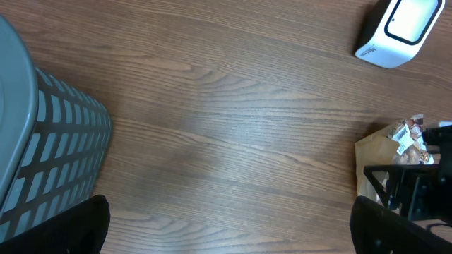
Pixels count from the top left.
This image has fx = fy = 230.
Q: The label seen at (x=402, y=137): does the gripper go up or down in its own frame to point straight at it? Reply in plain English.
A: Move down.
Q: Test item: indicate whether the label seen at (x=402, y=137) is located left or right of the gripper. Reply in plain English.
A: It's right for the label seen at (x=402, y=137).
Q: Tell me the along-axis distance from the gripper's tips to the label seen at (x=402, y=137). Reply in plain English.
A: Roughly 268 millimeters.
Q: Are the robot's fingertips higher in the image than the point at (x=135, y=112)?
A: No.
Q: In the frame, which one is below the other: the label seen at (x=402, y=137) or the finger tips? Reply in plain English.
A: The finger tips appear below the label seen at (x=402, y=137) in the frame.
